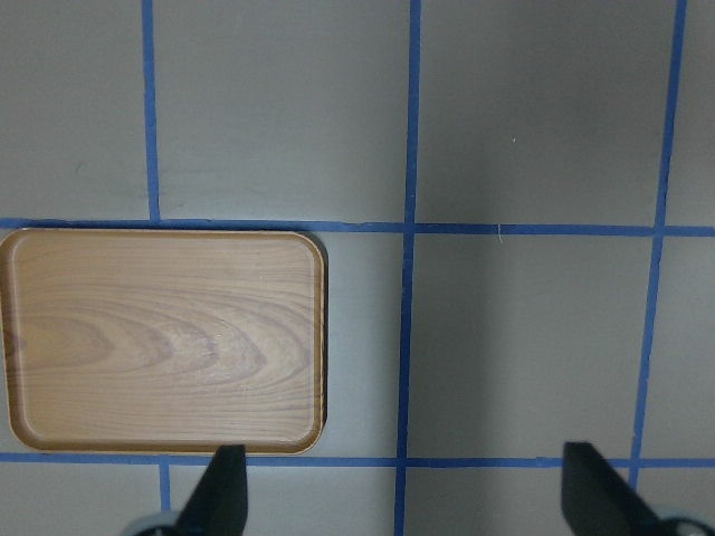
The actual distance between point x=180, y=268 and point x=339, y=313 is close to 6.3 inches.
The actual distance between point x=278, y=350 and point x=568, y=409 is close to 11.8 inches.
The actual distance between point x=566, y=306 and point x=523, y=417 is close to 4.8 inches.
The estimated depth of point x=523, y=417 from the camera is 20.8 inches.
